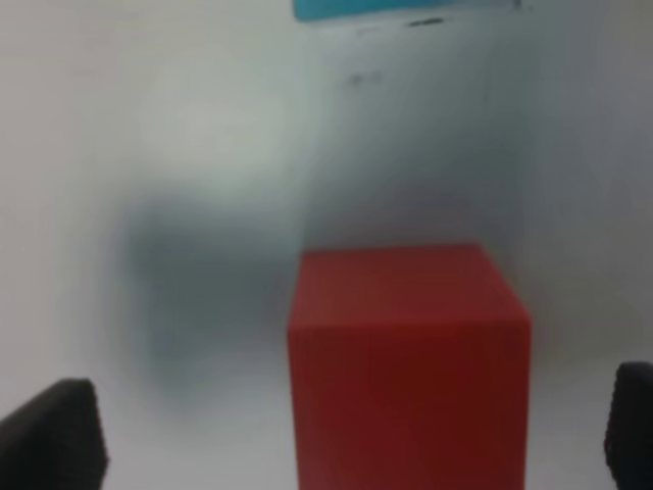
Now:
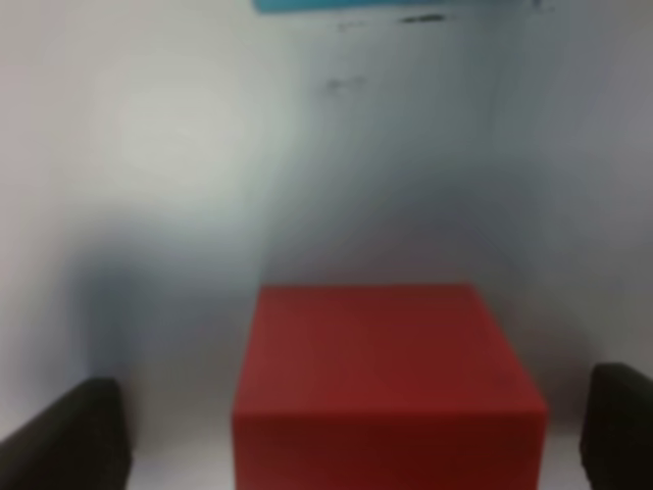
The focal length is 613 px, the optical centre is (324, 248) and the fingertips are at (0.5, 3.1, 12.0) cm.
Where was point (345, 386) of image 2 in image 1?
[373, 309]
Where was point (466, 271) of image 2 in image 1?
[475, 233]
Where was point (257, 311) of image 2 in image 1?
[300, 267]
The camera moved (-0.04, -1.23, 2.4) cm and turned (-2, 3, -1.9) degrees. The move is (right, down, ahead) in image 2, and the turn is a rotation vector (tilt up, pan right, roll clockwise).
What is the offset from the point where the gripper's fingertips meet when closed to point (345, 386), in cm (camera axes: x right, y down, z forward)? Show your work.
In image 1: (373, 309)
Lens distortion: small
With the camera's turn undone = (373, 309) rotated by (2, -3, 1.9) degrees = (339, 288)
Disparity in y = 288 - 386 = -98 px
Pixels from centre = 288 - 248 = 40 px
Depth = (focal length * move down - pixels from centre * move ahead) / disparity = (613 * (-1.23) - 40 * 2.4) / (-98) = (-753.99 - 96) / (-98) = -849.99 / (-98) = 8.7 cm
Right of the camera = (x - centre x) * depth / focal length = (345 - 324) * 8.7 / 613 = 0.3 cm
Down from the camera = (y - centre y) * depth / focal length = (386 - 248) * 8.7 / 613 = 2.0 cm
Offset = (right, down, depth) - fingertips = (0.3, 2.0, 8.7) - (0.5, 3.1, 12.0) = (-0.2, -1.1, -3.3) cm
Between the fingers? no
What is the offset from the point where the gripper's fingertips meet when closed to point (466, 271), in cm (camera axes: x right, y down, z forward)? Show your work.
In image 1: (475, 233)
Lens distortion: small
With the camera's turn undone = (475, 233) rotated by (2, -3, 1.9) degrees = (442, 216)
Disparity in y = 216 - 271 = -55 px
Pixels from centre = 216 - 248 = -32 px
Depth = (focal length * move down - pixels from centre * move ahead) / disparity = (613 * (-1.23) - (-32) * 2.4) / (-55) = (-753.99 - (-76.8)) / (-55) = -677.19 / (-55) = 12.3 cm
Right of the camera = (x - centre x) * depth / focal length = (466 - 324) * 12.3 / 613 = 2.8 cm
Down from the camera = (y - centre y) * depth / focal length = (271 - 248) * 12.3 / 613 = 0.5 cm
Offset = (right, down, depth) - fingertips = (2.8, 0.5, 12.3) - (0.5, 3.1, 12.0) = (2.3, -2.6, 0.3) cm
Between the fingers? no
